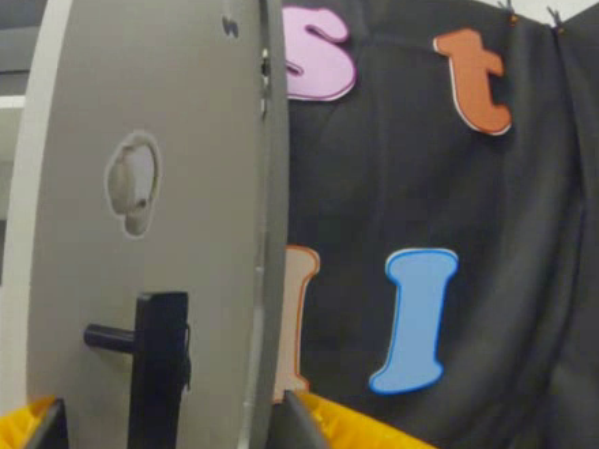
The point at x=320, y=231 lies at roughly 77.4 centimetres from the camera.
The depth of the point at x=507, y=317 is 85.8 centimetres.
Relative to the camera, the point at x=458, y=385 sits at a depth of 83.5 centimetres.
The image puts the point at x=297, y=187 at a depth of 76.8 centimetres.
From the lens, the point at x=396, y=86 is about 82.6 centimetres away.
The point at x=332, y=271 is at a depth of 77.7 centimetres.
From the point at x=57, y=14 to the point at x=458, y=385 it is 95.5 centimetres.
